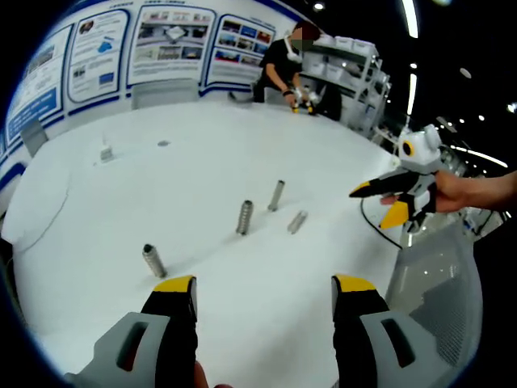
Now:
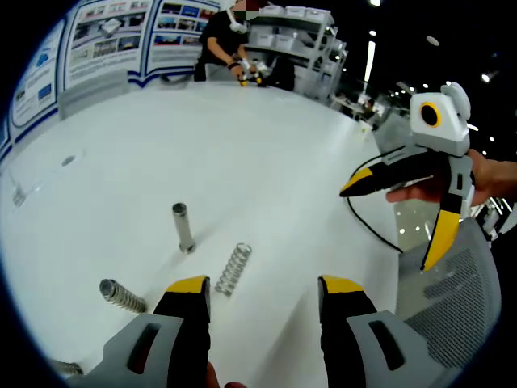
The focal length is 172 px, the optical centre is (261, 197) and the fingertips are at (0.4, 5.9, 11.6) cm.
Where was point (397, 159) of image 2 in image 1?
[387, 176]
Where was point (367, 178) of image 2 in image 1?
[366, 187]
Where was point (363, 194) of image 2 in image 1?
[362, 197]
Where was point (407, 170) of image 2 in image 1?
[394, 184]
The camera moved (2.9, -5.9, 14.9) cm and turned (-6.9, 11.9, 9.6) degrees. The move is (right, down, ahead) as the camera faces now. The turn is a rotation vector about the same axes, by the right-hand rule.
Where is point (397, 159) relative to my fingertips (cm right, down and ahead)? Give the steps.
Same point in image 1: (387, 176)
Lens distortion: too large to triangulate
Depth by eye ≈ 15.1 cm
Right of the camera ≈ 15.8 cm
Down from the camera ≈ -4.5 cm
Offset = (right, down, depth) − fingertips = (15.8, -4.5, 15.1) − (0.4, 5.9, 11.6) = (15.4, -10.4, 3.5) cm
Between the fingers? no
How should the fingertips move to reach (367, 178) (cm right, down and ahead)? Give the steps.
Same point in image 1: (366, 187)
Lens distortion: too large to triangulate
Depth by eye ≈ 16.8 cm
Right of the camera ≈ 12.0 cm
Down from the camera ≈ -2.2 cm
Offset = (right, down, depth) − fingertips = (12.0, -2.2, 16.8) − (0.4, 5.9, 11.6) = (11.6, -8.1, 5.2) cm
Between the fingers? no
